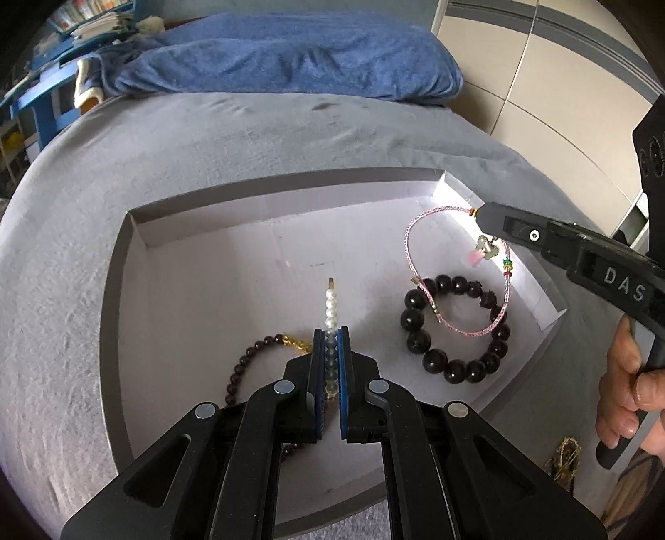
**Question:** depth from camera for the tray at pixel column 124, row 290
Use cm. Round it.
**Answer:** 11

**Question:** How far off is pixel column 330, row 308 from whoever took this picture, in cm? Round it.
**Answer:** 13

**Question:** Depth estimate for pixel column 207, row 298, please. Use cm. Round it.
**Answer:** 14

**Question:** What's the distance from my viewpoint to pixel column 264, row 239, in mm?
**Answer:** 178

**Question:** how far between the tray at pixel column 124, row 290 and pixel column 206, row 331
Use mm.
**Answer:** 56

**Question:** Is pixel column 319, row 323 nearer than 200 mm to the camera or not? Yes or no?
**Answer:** Yes

